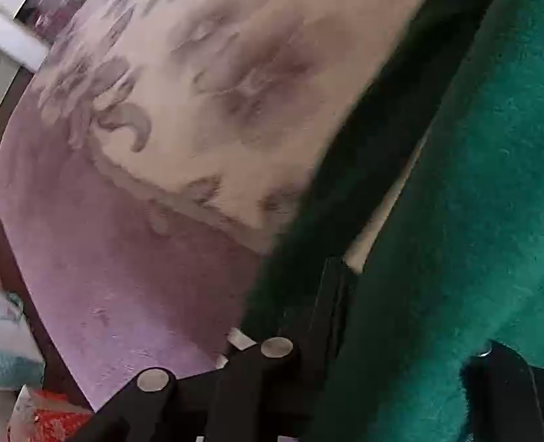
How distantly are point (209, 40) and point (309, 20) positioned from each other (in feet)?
0.410

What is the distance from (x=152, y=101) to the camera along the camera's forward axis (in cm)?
42.9

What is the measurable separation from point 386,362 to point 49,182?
0.572 meters

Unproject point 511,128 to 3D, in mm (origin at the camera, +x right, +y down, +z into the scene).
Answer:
(48, -18, 70)

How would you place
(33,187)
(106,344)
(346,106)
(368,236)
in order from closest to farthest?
(368,236), (346,106), (106,344), (33,187)

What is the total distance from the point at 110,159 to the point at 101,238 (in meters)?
0.091

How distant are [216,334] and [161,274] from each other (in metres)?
0.080

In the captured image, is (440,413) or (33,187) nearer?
(440,413)

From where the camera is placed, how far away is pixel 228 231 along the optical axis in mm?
325

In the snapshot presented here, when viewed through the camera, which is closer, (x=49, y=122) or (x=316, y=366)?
(x=316, y=366)

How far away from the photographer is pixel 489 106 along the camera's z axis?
72 millimetres

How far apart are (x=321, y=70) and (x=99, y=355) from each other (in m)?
0.348

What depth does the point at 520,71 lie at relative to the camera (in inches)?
2.71

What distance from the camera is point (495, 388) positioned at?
6.3 centimetres

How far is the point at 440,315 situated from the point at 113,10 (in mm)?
706

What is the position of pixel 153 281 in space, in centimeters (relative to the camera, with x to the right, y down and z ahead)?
(-10.8, 5.5, 35.5)

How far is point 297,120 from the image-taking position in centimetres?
31.9

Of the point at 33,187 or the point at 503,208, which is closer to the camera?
the point at 503,208

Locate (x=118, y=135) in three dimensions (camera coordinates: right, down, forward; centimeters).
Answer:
(-18.2, -9.1, 44.5)

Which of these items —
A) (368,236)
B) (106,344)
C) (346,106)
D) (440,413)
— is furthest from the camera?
(106,344)

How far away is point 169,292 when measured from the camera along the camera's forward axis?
1.118ft

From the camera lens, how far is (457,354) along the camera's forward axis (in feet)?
0.235

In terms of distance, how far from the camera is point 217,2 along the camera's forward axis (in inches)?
17.03
